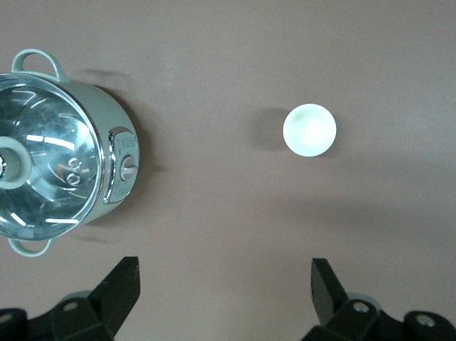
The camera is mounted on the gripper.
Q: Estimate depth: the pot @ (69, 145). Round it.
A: approximately 0.49 metres
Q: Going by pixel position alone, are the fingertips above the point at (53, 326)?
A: yes
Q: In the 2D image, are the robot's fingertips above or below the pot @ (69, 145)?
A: below
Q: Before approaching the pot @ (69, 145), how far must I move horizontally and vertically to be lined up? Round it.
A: left 0.28 metres, up 0.06 metres
